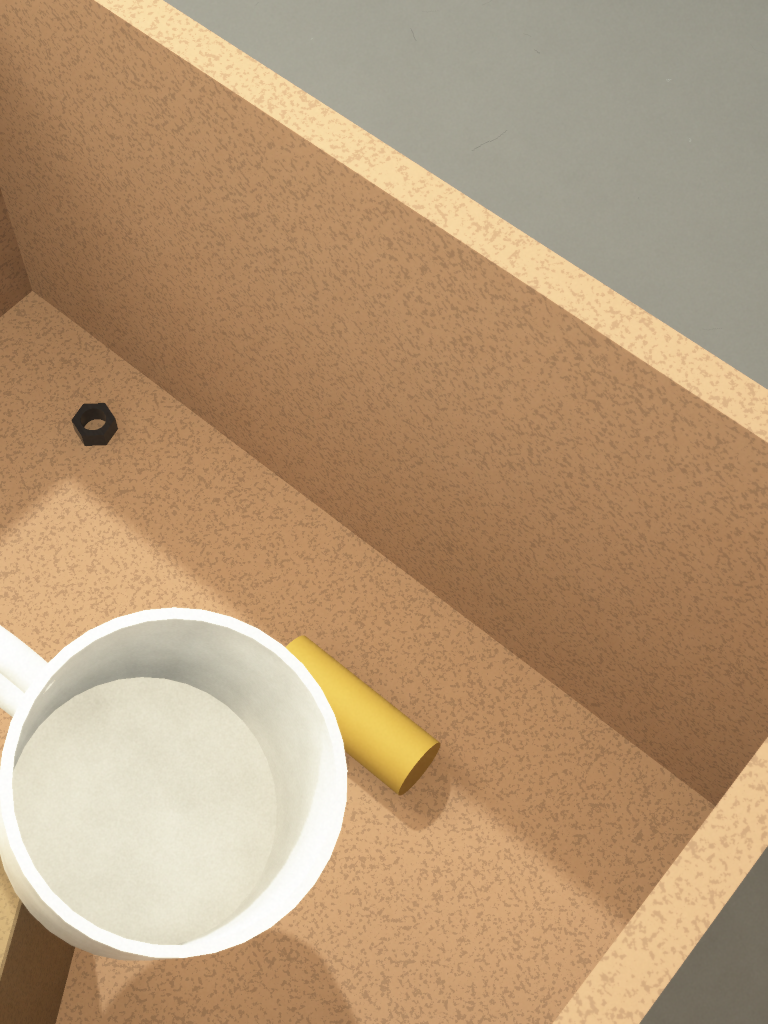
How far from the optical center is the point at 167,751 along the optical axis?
461 millimetres

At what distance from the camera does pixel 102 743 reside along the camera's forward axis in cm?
45.7

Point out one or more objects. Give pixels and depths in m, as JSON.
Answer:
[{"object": "nut", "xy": [90, 415], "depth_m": 0.624}]

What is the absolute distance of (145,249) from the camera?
0.546 meters

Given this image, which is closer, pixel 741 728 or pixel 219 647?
pixel 219 647

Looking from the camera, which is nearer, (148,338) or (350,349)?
(350,349)

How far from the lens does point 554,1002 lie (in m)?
0.514

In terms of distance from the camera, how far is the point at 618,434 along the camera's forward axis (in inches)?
16.37

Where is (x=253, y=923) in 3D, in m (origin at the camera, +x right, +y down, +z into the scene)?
(-0.033, 0.104, 0.371)

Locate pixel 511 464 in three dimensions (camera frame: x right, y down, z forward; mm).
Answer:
(41, -15, 471)

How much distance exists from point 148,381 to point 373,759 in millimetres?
205

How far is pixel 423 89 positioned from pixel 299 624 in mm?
299

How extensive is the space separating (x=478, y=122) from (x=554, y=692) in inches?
11.87

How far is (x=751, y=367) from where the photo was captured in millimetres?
650

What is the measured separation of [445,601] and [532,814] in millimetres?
93

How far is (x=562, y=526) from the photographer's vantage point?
477mm

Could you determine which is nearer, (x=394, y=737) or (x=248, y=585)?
(x=394, y=737)

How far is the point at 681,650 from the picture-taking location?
0.481m
